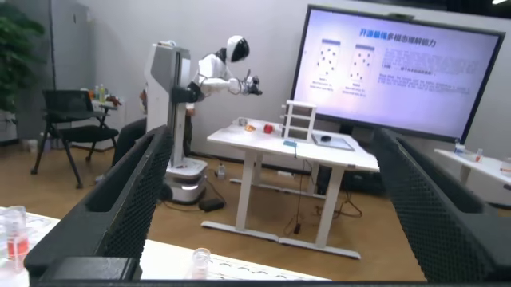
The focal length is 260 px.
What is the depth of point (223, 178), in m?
2.948
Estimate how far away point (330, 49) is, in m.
2.757
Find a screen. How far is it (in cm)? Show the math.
Location: (399, 68)
Opposite edges: (298, 55), (484, 88)
Size in the image = √((484 - 298)² + (88 - 55)²) = 189 px
True size ≈ 192.2 cm
Depth = focal length × true size / size in the image = 260 × 192.2 / 189 = 264.4 cm
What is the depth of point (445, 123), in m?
2.771
